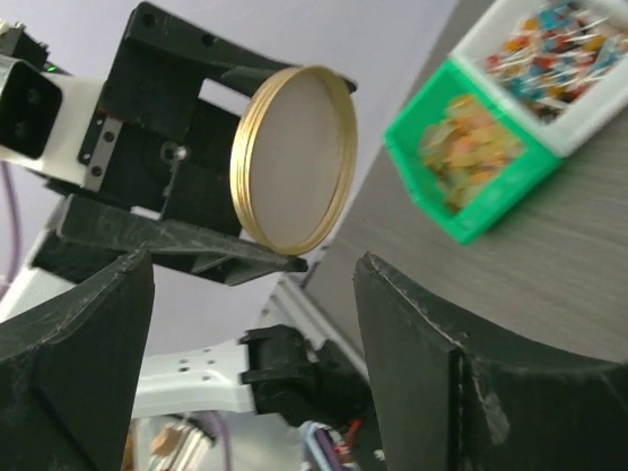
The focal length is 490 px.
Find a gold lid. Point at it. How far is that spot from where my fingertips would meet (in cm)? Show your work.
Where the fingertips would meet: pixel (253, 265), depth: about 14.9 cm
Gold lid: pixel (297, 132), depth: about 21.1 cm
Forward = object depth - fingertip depth = 21.1 - 14.9 = 6.2 cm
Right of the fingertips: about 1.8 cm
Down from the fingertips: about -5.0 cm
Straight-line distance = sqrt(forward^2 + right^2 + down^2) = sqrt(6.2^2 + 1.8^2 + (-5.0)^2) = 8.2 cm
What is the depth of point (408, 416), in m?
0.096
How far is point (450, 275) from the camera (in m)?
0.528
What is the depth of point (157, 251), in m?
0.240
